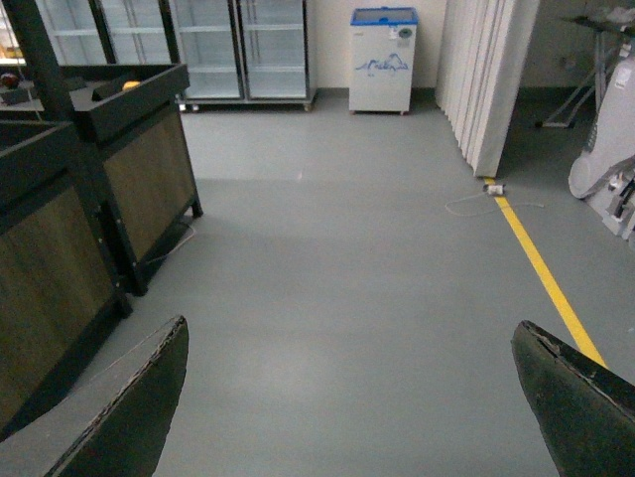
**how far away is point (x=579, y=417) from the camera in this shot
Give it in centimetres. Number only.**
7.7

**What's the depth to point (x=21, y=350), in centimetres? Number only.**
97.7

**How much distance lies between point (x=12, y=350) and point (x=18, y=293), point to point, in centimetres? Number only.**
13.7

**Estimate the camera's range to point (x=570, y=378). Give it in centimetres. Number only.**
7.9

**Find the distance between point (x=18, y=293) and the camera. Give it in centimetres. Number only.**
96.4

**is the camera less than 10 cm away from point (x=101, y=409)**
yes

